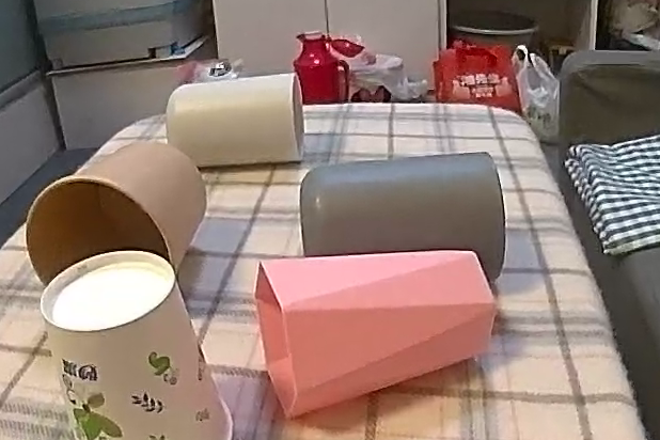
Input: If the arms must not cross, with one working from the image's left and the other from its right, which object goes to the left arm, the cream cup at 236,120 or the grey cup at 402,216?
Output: the cream cup
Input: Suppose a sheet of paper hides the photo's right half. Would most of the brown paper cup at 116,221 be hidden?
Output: no
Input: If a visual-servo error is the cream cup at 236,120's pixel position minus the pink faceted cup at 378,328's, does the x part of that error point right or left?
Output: left
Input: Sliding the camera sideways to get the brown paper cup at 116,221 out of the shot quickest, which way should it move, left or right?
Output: right
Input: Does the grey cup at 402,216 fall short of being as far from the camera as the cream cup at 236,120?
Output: yes
